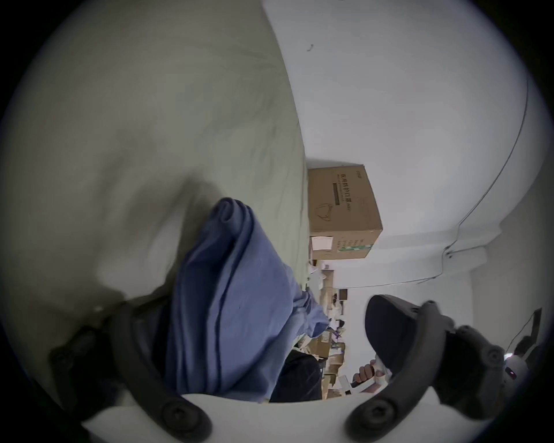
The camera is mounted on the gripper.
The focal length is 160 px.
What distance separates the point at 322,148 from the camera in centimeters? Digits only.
111.6
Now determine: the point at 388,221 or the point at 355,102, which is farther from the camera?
point at 388,221
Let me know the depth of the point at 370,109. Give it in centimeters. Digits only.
77.0
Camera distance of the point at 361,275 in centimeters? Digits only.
274.5
